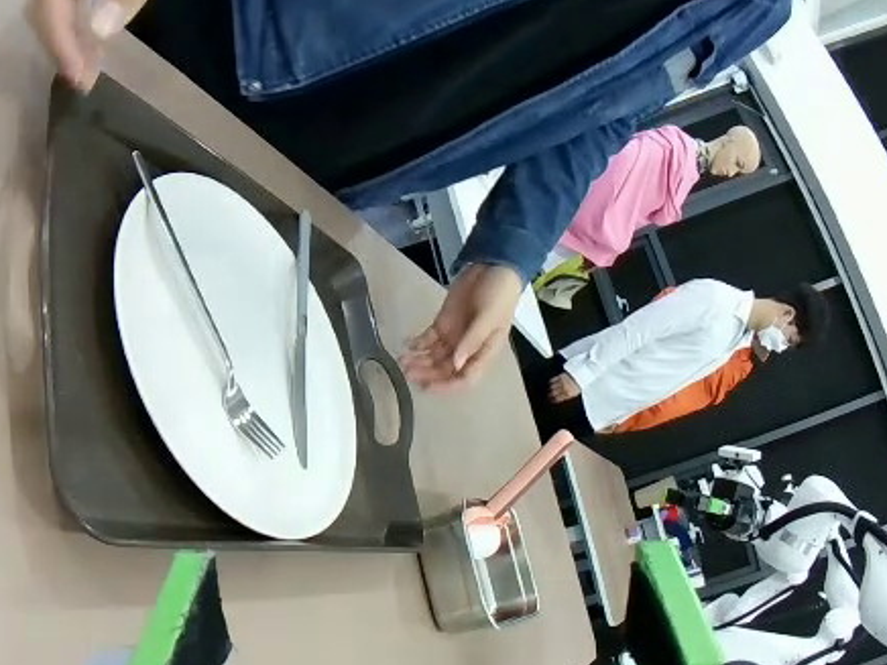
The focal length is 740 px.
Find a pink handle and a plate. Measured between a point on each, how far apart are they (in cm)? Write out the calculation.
Pink handle: at (564, 440), depth ≈ 69.3 cm
Plate: at (243, 263), depth ≈ 51.4 cm
Offset across the image ≈ 30.2 cm
Depth offset = 69.3 - 51.4 = 17.9 cm
Total distance = √(offset across the image² + depth offset²) = √(30.2² + 17.9²) = 35.1 cm
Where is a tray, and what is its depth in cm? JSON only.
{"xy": [121, 482], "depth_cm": 35.0}
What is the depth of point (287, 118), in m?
0.682
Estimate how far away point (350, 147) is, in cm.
70.5
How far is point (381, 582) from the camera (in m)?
0.577
